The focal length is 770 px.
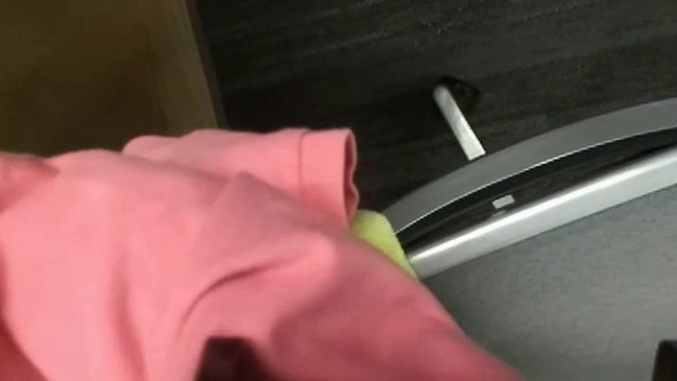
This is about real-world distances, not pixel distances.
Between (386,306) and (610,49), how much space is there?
1.154 metres

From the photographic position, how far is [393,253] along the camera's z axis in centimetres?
21.2

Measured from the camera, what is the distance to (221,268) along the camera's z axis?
0.542 feet

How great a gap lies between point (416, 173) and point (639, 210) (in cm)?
108.9

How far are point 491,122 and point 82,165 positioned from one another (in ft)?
3.665

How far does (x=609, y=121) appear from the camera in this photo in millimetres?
744

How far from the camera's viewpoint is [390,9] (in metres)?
1.246

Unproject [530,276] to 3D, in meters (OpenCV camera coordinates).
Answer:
(0.052, 0.023, 0.209)

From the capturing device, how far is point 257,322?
159 millimetres

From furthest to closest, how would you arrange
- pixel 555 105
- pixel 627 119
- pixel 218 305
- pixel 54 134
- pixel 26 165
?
1. pixel 555 105
2. pixel 627 119
3. pixel 54 134
4. pixel 26 165
5. pixel 218 305

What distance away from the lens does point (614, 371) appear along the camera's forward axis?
216 millimetres

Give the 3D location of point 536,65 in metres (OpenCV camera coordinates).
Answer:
(0.309, -0.194, 1.237)

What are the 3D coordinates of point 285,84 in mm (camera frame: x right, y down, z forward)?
(-89, -175, 1287)

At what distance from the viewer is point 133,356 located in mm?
172

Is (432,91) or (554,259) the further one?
(432,91)

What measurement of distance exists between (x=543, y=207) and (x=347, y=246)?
2.58 inches

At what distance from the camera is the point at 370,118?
1.280 m

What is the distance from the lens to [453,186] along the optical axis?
2.523 ft

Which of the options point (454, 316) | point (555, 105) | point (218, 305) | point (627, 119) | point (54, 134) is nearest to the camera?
point (218, 305)

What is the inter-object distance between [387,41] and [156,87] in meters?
0.742

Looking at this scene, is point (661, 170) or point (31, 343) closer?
point (31, 343)

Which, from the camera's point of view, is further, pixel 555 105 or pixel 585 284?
pixel 555 105

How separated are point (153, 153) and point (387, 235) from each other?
70mm
